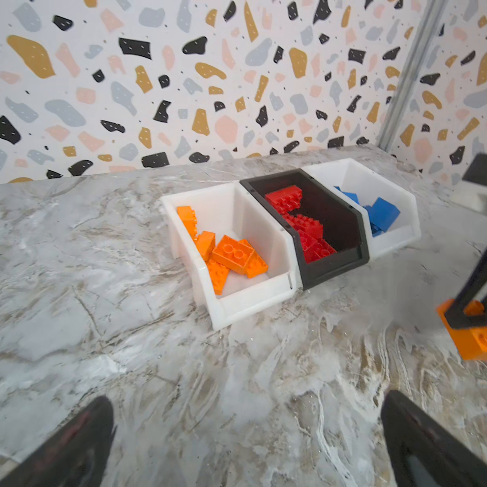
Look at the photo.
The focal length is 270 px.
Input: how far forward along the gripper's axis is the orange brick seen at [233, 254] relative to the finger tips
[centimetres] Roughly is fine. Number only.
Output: 27
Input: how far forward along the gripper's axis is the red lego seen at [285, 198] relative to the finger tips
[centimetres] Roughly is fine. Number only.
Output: 37
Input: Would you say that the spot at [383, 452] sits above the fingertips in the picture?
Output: no
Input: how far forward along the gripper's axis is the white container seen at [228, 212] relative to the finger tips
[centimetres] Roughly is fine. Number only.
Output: 35
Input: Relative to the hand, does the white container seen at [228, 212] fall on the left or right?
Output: left
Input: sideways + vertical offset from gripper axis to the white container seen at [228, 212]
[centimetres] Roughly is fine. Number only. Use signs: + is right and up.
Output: [-2, -5]
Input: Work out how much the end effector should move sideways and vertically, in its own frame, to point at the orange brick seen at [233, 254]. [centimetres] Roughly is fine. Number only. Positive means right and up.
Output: [-1, -7]
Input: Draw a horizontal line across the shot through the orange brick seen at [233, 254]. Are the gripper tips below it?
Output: yes
